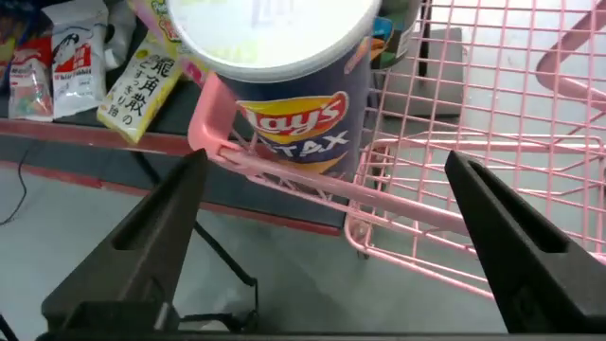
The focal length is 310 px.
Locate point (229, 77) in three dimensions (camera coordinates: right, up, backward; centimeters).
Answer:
(-2.2, 2.9, -9.7)

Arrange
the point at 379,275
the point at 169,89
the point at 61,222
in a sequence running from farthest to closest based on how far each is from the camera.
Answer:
1. the point at 61,222
2. the point at 379,275
3. the point at 169,89

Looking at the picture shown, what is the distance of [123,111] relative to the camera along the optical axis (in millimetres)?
507

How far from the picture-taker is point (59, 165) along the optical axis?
116.1cm

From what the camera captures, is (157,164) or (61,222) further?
(61,222)

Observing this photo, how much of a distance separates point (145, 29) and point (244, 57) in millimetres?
629

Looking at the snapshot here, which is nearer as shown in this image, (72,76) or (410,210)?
(410,210)

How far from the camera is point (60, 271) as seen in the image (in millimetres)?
1174

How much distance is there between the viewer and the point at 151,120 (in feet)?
1.675

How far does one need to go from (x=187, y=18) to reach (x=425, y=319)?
2.846ft

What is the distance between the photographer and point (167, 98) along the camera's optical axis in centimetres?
51.9

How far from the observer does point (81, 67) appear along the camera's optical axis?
0.557 meters

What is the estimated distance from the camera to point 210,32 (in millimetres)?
93

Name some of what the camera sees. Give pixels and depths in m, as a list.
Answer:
- blue can [283, 104]: 0.111 m

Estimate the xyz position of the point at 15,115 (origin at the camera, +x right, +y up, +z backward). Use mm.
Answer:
(-581, 116, -632)

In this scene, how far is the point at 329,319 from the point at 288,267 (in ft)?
0.590

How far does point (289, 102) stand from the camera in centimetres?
10.9

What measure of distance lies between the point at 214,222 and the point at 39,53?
62.1cm
